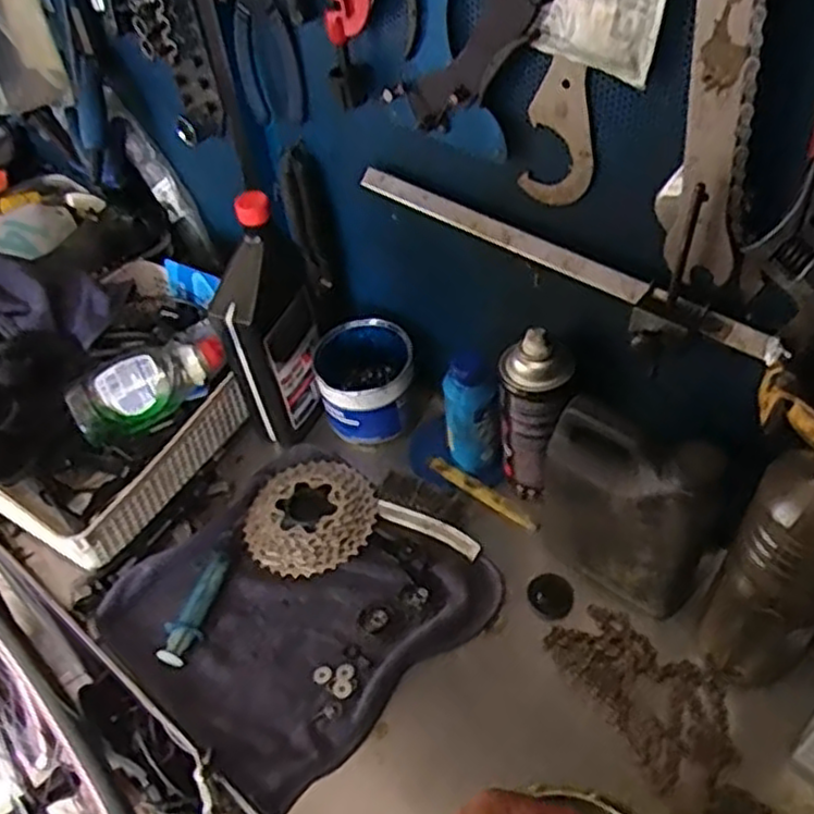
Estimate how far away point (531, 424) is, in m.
0.664
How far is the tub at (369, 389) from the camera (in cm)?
80.7
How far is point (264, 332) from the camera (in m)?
0.729
